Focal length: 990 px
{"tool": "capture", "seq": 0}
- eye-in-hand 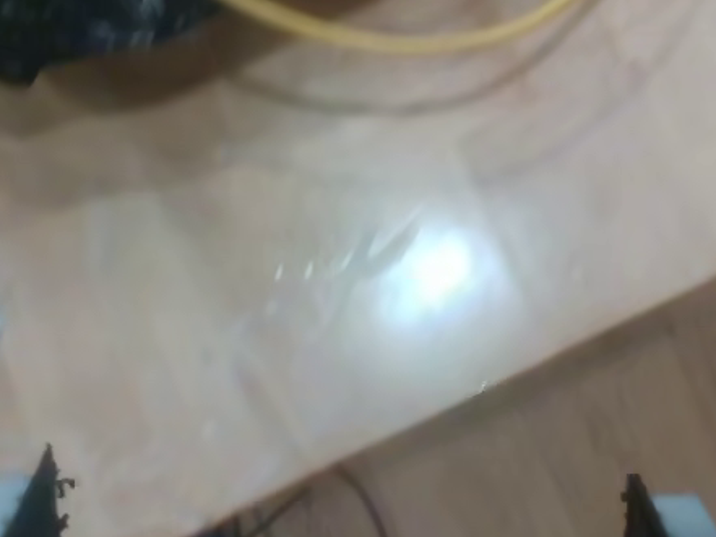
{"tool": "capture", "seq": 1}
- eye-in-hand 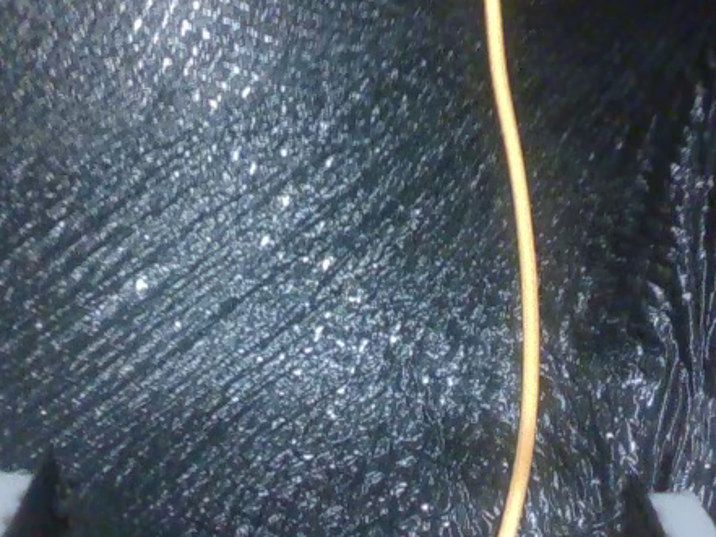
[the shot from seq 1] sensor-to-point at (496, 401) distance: 392 millimetres.
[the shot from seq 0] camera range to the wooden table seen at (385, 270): 408 millimetres.
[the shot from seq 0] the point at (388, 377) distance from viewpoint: 408 millimetres.
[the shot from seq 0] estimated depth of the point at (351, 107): 407 millimetres.
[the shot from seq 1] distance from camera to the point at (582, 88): 431 millimetres.
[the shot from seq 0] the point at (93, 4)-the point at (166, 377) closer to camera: The point at (93, 4).
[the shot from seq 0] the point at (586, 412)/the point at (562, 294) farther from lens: The point at (586, 412).
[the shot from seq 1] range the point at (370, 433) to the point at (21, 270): 153 millimetres.
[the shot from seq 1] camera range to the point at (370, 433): 386 millimetres.
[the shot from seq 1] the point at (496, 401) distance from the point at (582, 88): 143 millimetres.
